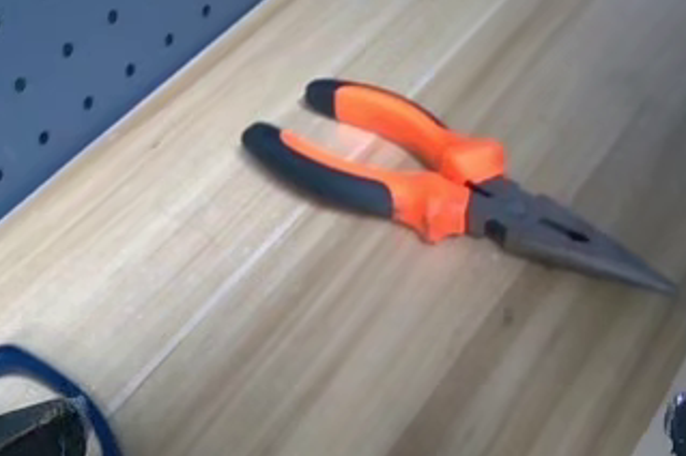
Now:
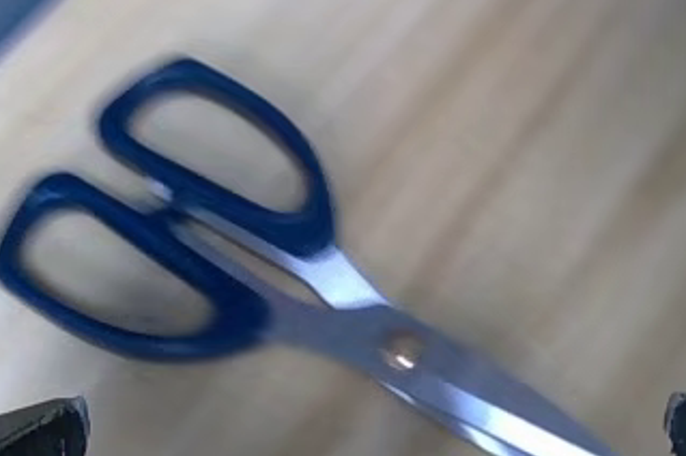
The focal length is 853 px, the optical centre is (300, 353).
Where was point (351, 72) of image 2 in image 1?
[156, 355]
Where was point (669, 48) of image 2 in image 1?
[422, 335]
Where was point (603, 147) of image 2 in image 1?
[360, 422]
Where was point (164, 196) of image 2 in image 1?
out of view
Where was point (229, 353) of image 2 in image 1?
out of view
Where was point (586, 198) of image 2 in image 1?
out of view
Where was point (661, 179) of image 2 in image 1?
[407, 451]
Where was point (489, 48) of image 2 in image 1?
[273, 335]
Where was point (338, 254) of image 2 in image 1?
out of view
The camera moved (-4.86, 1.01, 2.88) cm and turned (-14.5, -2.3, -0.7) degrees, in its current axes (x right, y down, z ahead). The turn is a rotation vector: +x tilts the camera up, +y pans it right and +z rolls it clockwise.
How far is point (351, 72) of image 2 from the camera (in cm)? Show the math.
In image 1: (156, 355)
Lens distortion: small
Without the rotation = (156, 355) rotated by (14.5, 2.3, 0.7) degrees = (188, 134)
Parallax in x = 188 − 351 = -163 px
Pixels from centre = 188 − 300 = -112 px
Depth = (focal length × move right − pixels from centre × move ahead) / parallax = (853 × (-4.86) − (-112) × 2.88) / (-163) = (-4145.58 − (-322.56)) / (-163) = -3823.02 / (-163) = 23.5 cm
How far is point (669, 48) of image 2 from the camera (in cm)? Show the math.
In image 1: (422, 335)
Lens distortion: small
Without the rotation = (422, 335) rotated by (14.5, 2.3, 0.7) degrees = (464, 114)
Parallax in x = 464 − 669 = -205 px
Pixels from centre = 464 − 300 = 164 px
Depth = (focal length × move right − pixels from centre × move ahead) / parallax = (853 × (-4.86) − 164 × 2.88) / (-205) = (-4145.58 − 472.32) / (-205) = -4617.9 / (-205) = 22.5 cm
